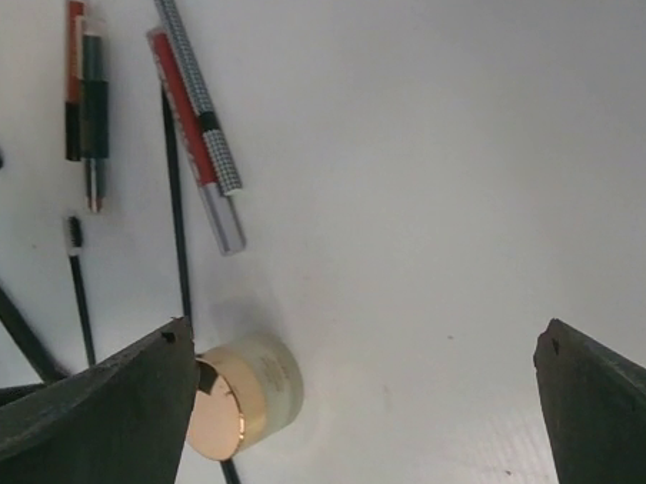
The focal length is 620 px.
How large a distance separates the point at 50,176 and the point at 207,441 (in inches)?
9.76

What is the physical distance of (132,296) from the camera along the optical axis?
1.384 feet

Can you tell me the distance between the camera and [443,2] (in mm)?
249

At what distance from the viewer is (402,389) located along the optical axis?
293 mm

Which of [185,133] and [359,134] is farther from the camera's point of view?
[185,133]

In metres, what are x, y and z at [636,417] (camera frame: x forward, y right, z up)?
(0.090, 0.048, -0.027)

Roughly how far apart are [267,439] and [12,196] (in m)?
0.29

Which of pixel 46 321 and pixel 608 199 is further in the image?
pixel 46 321

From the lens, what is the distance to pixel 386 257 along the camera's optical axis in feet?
0.94

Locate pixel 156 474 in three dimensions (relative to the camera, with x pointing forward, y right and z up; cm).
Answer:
(12.2, -3.2, -4.6)

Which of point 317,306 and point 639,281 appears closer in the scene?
point 639,281

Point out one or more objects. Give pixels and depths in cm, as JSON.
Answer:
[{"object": "silver tube", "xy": [197, 102], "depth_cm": 34.0}, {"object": "jar", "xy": [255, 396], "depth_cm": 31.1}]

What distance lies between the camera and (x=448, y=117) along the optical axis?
0.838ft

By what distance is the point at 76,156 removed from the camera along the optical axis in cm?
41.7

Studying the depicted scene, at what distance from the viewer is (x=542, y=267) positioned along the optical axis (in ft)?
0.79

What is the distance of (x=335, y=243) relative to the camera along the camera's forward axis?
12.01 inches

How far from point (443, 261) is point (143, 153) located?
0.21 metres

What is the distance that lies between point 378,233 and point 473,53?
0.09 metres
